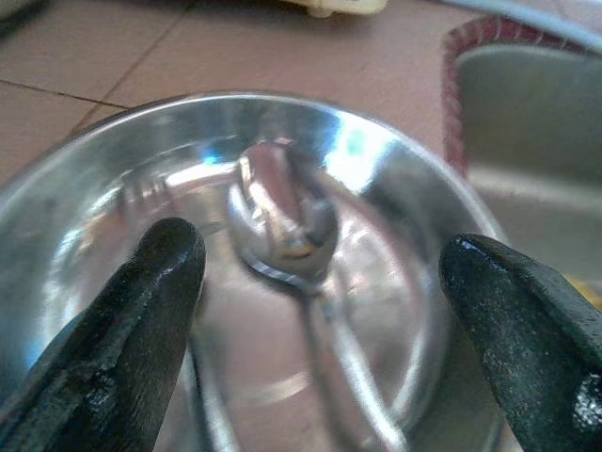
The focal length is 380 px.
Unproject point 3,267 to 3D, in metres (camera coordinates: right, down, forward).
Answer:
(-0.096, 0.014, 0.121)

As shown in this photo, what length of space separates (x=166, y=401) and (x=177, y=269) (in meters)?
0.027

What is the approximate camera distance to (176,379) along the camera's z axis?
8.2cm

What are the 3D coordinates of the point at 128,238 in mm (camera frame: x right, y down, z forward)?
(-66, 6, 143)

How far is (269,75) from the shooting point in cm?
22.5

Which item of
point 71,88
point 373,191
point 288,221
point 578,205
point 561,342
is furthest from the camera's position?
point 578,205

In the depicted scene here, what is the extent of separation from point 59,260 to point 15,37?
177 millimetres

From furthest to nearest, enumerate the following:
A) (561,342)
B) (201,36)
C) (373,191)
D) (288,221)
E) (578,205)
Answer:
(578,205) → (201,36) → (373,191) → (288,221) → (561,342)

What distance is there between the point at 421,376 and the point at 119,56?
235 millimetres

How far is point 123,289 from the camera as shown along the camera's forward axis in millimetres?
69

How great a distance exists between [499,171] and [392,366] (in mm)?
329

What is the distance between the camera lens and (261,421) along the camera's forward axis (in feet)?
0.364

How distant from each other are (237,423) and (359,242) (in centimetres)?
8.0

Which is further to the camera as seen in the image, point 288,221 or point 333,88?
point 333,88

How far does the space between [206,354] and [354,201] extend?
0.278ft

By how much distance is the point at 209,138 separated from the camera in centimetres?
16.2

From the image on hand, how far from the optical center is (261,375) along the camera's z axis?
12.0 cm

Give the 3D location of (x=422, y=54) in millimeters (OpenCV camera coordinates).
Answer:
(82, -116, 256)

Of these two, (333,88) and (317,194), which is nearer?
(317,194)

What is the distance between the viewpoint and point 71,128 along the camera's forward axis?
18.6cm

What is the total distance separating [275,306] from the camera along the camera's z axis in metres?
0.136

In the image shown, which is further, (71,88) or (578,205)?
(578,205)

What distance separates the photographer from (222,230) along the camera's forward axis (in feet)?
0.496
